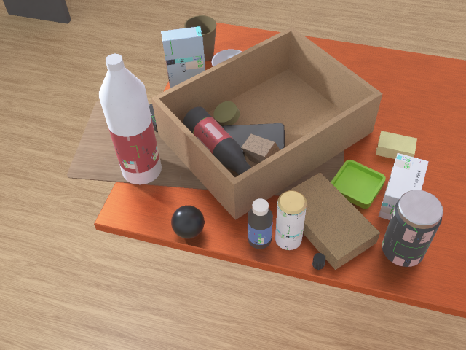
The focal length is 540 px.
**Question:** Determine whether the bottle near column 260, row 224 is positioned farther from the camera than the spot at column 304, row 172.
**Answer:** no

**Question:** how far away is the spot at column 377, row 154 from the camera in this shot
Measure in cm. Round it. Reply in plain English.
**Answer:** The image puts the spot at column 377, row 154 at a depth of 121 centimeters.

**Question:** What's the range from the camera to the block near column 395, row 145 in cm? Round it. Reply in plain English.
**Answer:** Seen from the camera, the block near column 395, row 145 lies at a depth of 119 centimeters.

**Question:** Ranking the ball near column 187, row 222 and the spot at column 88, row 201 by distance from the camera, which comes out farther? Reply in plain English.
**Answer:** Checking the ball near column 187, row 222 against the spot at column 88, row 201, the farther from the camera turns out to be the spot at column 88, row 201.

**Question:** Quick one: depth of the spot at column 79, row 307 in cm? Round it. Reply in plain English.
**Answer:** In camera coordinates, the spot at column 79, row 307 has a depth of 199 centimeters.

